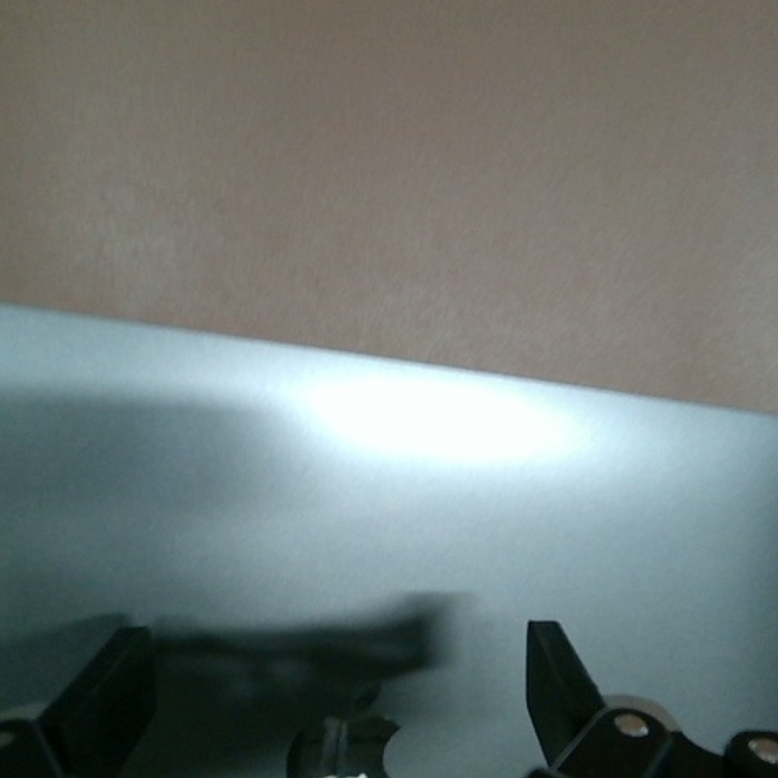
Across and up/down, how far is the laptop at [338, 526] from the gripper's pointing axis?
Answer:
0.001 meters left; 0.027 meters up
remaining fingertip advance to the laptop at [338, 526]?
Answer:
About 0.009 meters
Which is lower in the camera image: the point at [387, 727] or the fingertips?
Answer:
The point at [387, 727]
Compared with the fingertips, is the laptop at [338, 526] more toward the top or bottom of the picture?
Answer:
Top
